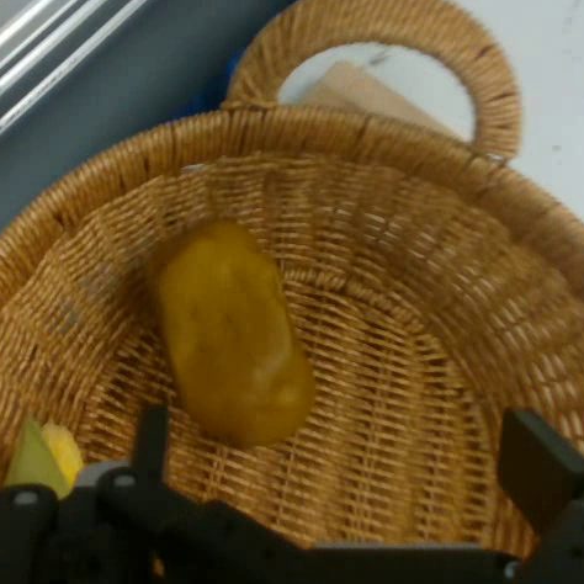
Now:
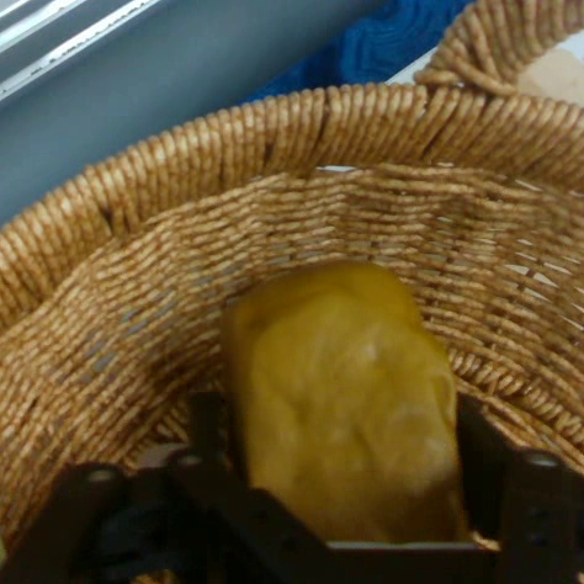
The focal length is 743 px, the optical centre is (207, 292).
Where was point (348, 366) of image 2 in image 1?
[212, 266]
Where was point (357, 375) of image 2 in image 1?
[218, 269]
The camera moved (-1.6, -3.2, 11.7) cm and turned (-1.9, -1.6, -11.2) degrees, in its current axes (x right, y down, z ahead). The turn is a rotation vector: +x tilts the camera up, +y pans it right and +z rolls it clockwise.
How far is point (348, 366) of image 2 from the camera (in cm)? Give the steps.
Same point in image 1: (212, 266)
Lens distortion: small
With the camera's turn undone = (212, 266) rotated by (1.9, 1.6, 11.2) degrees = (240, 245)
Parallax in y = 245 - 366 = -121 px
Pixels from centre = 245 - 292 = -47 px
Depth = (focal length * move down - pixels from centre * move ahead) / parallax = (743 * (-3.2) - (-47) * 11.7) / (-121) = (-2377.6 - (-549.9)) / (-121) = -1827.7 / (-121) = 15.1 cm
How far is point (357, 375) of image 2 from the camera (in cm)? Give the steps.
Same point in image 1: (218, 269)
Lens distortion: small
With the camera's turn undone = (218, 269) rotated by (1.9, 1.6, 11.2) degrees = (245, 249)
Parallax in y = 249 - 375 = -126 px
Pixels from centre = 249 - 292 = -43 px
Depth = (focal length * move down - pixels from centre * move ahead) / parallax = (743 * (-3.2) - (-43) * 11.7) / (-126) = (-2377.6 - (-503.1)) / (-126) = -1874.5 / (-126) = 14.9 cm
